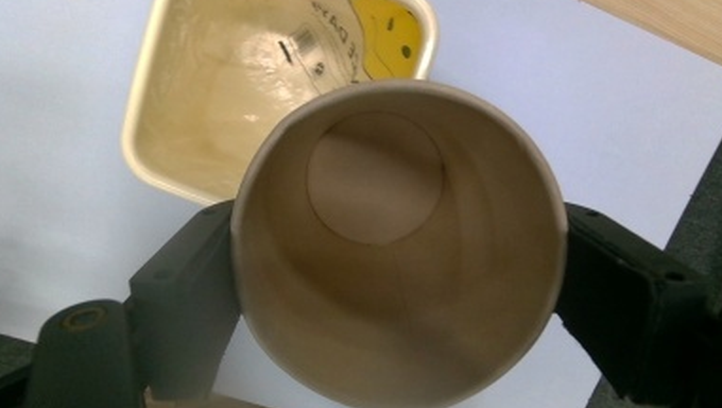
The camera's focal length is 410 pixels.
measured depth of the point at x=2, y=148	0.368 metres
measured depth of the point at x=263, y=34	0.363 metres
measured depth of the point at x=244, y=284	0.086 metres
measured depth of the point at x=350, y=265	0.166 metres
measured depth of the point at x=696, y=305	0.067 metres
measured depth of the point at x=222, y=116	0.372 metres
